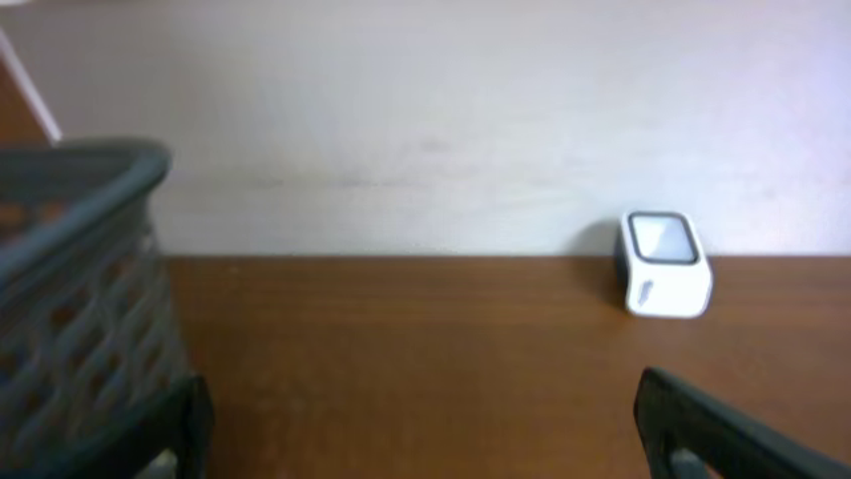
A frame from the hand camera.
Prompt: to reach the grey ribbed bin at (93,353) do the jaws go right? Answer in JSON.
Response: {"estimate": false}

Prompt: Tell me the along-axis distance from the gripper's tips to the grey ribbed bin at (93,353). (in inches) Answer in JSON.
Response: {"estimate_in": 3.9}

